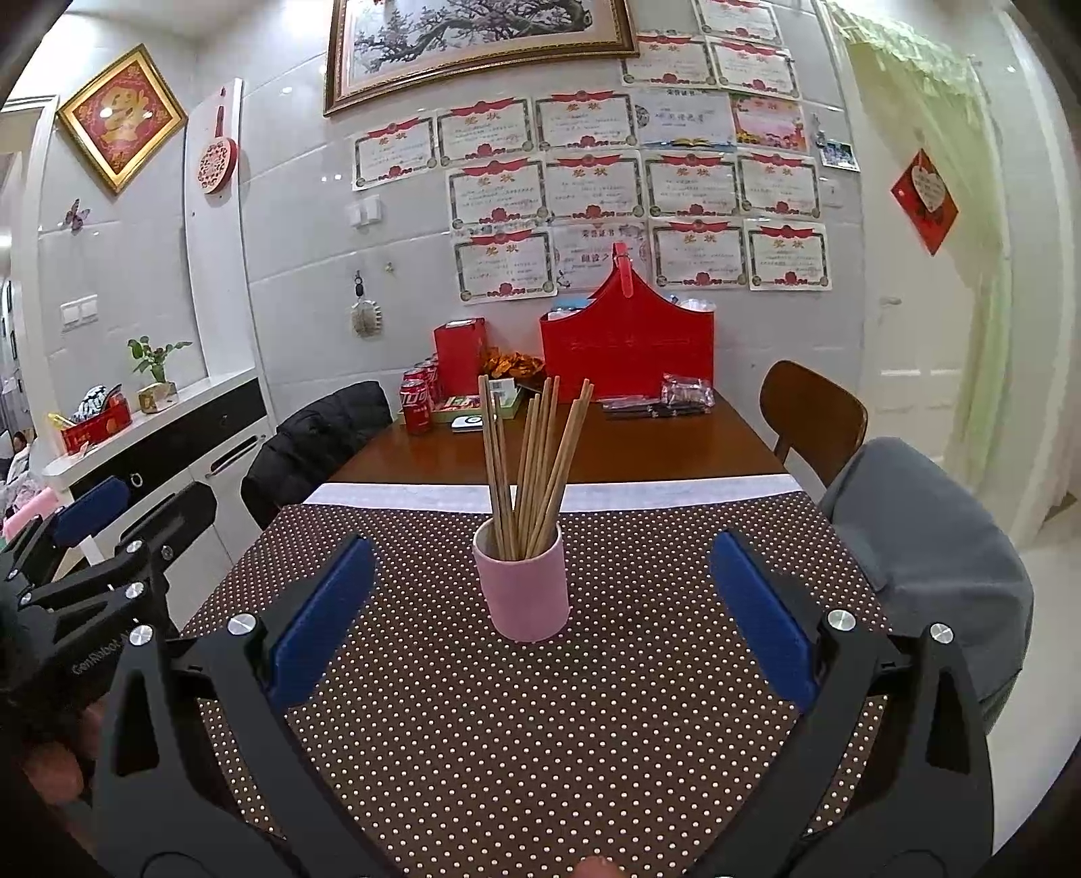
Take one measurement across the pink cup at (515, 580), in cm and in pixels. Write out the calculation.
Real size ≈ 7.9 cm
Endpoints: (480, 584), (566, 576)
Size in pixels = √((566 - 480)² + (584 - 576)²) = 86 px
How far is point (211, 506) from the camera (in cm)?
12.4
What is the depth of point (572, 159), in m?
0.970
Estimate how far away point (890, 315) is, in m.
1.037
